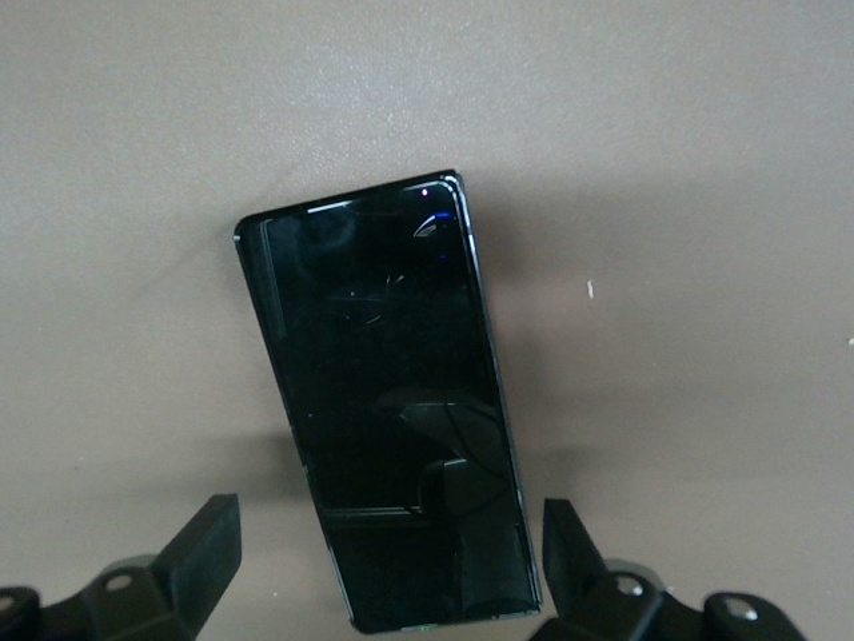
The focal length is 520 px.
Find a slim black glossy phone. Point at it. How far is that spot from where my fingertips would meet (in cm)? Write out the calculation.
Where the fingertips would meet: pixel (396, 510), depth ~ 16.4 cm
Slim black glossy phone: pixel (363, 279), depth ~ 15.2 cm
Forward = object depth - fingertip depth = 15.2 - 16.4 = -1.2 cm
Right of the fingertips ~ -0.9 cm
Down from the fingertips ~ -7.2 cm
Straight-line distance = sqrt(forward**2 + right**2 + down**2) = sqrt((-1.2)**2 + (-0.9)**2 + (-7.2)**2) = 7.4 cm
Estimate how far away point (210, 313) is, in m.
0.173
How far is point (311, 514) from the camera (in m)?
0.193
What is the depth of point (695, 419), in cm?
17.8
